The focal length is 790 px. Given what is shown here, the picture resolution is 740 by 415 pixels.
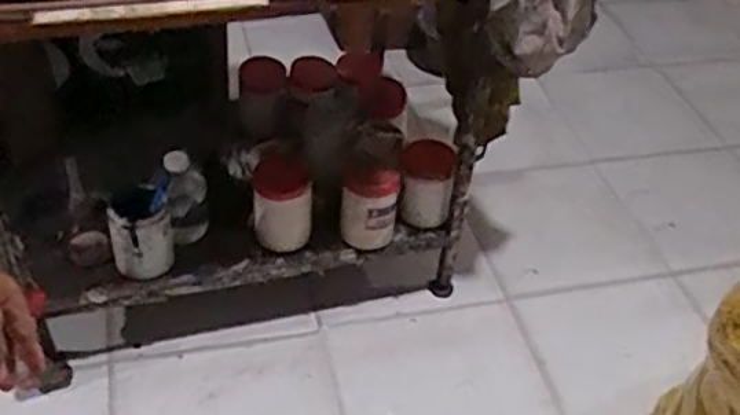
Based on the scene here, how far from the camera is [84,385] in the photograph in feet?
4.83

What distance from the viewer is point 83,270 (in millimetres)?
1439

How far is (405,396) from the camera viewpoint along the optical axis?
1.51 meters

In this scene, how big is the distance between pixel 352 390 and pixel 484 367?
0.27 metres

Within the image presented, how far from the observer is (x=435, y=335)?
5.281 feet

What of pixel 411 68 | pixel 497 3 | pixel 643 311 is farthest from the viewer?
pixel 411 68

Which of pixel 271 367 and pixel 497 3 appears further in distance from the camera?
pixel 271 367

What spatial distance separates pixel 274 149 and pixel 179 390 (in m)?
0.53

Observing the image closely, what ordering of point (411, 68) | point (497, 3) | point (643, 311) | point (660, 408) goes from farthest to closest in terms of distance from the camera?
point (411, 68), point (643, 311), point (660, 408), point (497, 3)

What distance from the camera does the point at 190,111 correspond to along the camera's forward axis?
185.2cm

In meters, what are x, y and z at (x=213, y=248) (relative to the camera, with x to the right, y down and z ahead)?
(-0.363, 0.094, 1.843)

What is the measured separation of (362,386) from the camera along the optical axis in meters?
1.50

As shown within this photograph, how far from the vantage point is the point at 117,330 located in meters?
1.56

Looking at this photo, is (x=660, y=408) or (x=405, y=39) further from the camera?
(x=405, y=39)

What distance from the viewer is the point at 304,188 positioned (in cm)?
149.4

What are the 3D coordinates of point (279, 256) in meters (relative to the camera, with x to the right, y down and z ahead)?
(-0.171, 0.092, 1.502)

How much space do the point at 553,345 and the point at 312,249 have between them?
524 mm

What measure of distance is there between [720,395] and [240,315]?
892mm

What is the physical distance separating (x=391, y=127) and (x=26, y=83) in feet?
2.62

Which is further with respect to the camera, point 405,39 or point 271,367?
point 405,39

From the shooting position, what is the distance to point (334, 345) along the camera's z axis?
1.57m

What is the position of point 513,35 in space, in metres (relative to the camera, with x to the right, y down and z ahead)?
(0.232, -0.278, 1.278)

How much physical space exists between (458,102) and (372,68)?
11.72 inches
